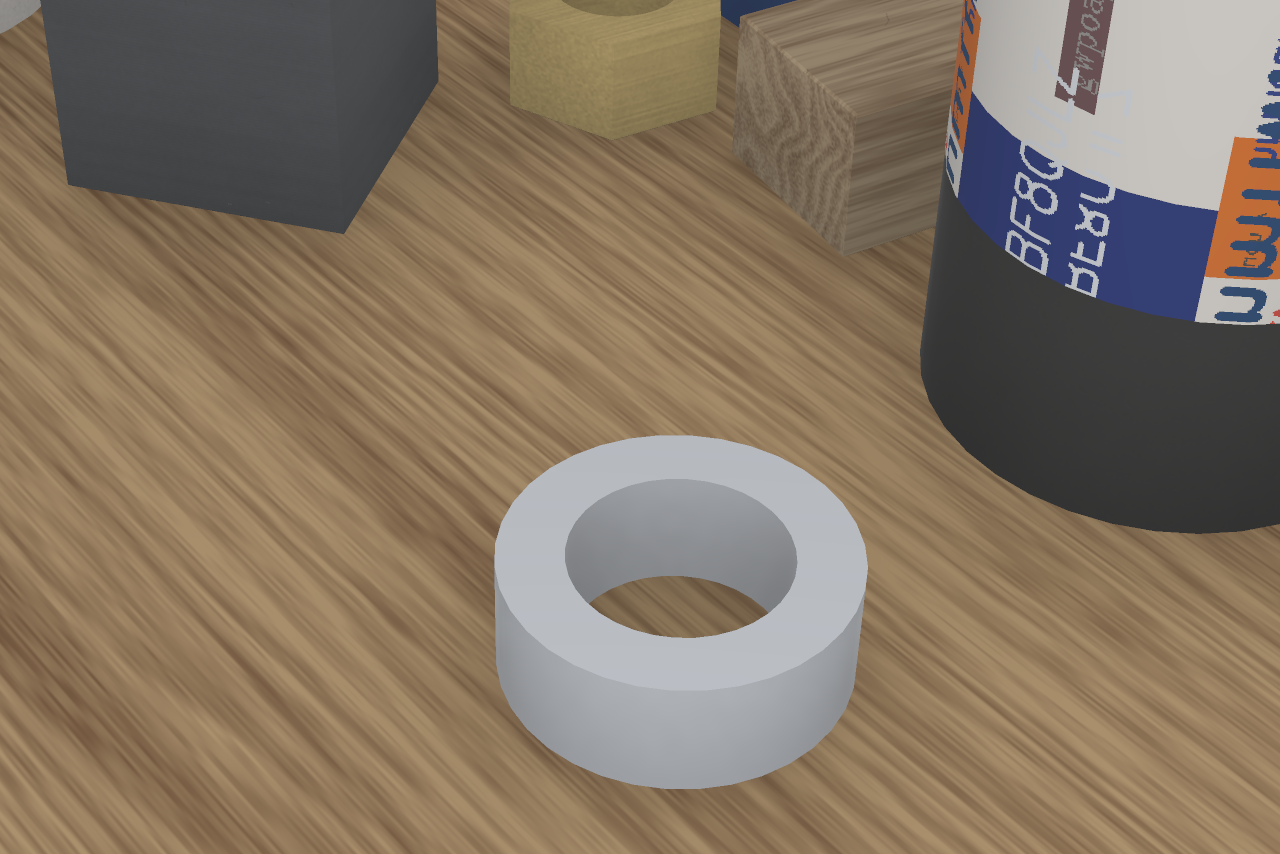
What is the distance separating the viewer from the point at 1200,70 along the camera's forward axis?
320 millimetres

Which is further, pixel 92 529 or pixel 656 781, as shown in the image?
pixel 92 529

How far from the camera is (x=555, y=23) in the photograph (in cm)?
44.0

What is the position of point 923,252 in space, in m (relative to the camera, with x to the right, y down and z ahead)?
(0.049, -0.030, 0.424)

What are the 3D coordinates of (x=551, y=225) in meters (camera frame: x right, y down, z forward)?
(-0.015, -0.035, 0.427)

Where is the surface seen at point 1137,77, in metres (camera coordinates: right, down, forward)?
(0.066, -0.046, 0.324)

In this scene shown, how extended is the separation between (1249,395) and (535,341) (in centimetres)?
11.7

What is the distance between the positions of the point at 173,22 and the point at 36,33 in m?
0.079

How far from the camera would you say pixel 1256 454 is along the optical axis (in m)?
0.361

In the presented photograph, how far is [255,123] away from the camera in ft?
1.354

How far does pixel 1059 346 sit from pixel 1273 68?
0.186 ft

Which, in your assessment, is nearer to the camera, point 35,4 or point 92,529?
point 92,529

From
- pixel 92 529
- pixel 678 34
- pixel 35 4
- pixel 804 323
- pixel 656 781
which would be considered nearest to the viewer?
pixel 656 781

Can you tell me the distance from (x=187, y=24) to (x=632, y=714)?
0.153 meters

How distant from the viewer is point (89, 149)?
1.397 ft

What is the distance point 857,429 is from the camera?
38.7 cm

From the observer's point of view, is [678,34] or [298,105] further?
[678,34]

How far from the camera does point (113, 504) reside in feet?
1.210

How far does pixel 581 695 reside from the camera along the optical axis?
1.055ft

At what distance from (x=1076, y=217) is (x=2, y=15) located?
22.9 centimetres

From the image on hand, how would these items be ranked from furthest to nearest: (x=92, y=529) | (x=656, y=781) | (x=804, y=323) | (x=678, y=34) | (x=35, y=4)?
1. (x=35, y=4)
2. (x=678, y=34)
3. (x=804, y=323)
4. (x=92, y=529)
5. (x=656, y=781)

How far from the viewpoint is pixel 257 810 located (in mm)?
323
